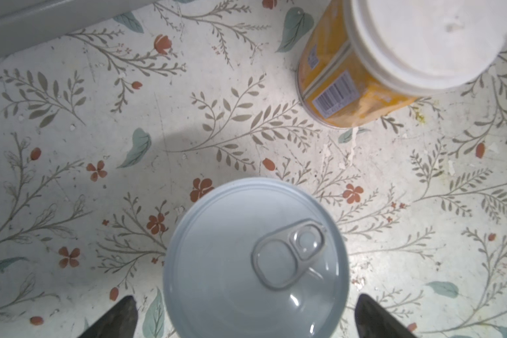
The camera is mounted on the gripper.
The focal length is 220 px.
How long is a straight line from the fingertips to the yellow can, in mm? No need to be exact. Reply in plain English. Roughly 110mm.
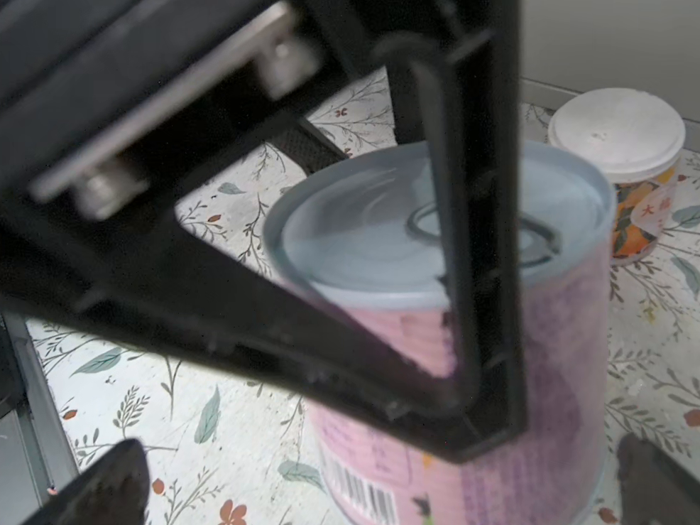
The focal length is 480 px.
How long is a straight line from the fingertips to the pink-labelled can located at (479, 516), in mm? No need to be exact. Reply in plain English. Roughly 20mm.
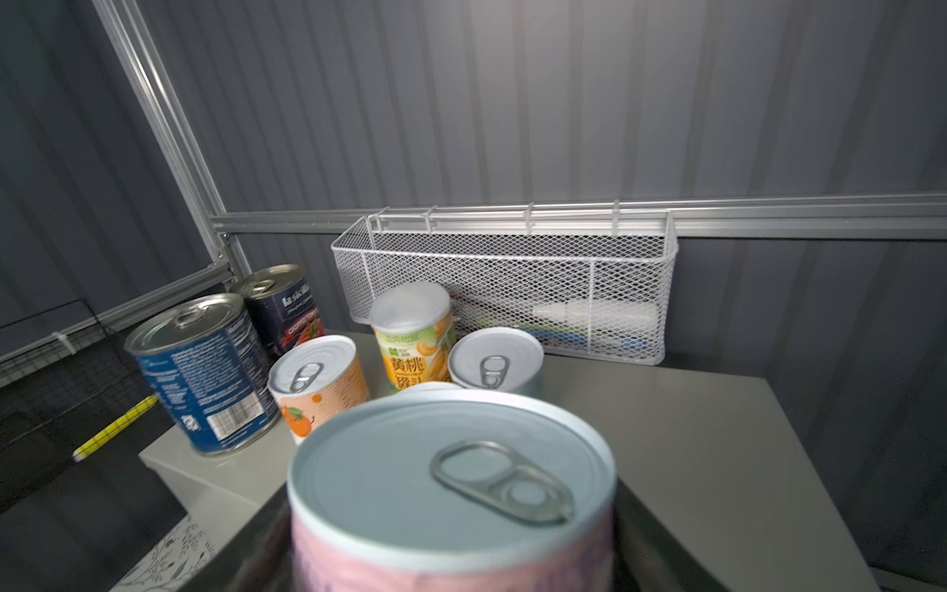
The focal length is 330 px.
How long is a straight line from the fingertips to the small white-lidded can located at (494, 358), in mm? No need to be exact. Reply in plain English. Roughly 168mm.
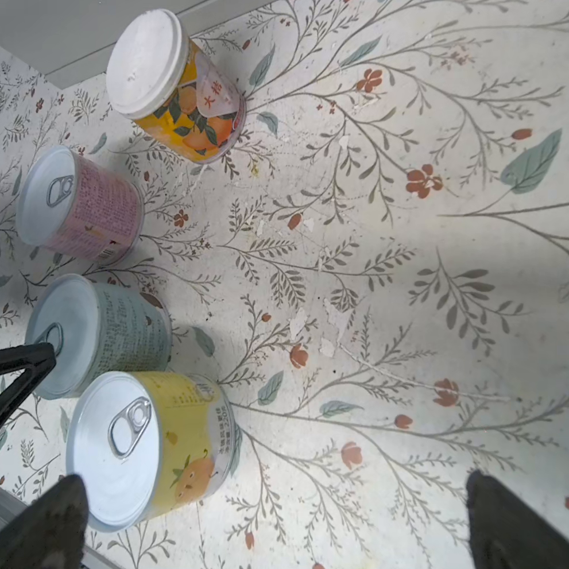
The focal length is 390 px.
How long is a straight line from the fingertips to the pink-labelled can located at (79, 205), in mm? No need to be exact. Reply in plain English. Roughly 253mm.
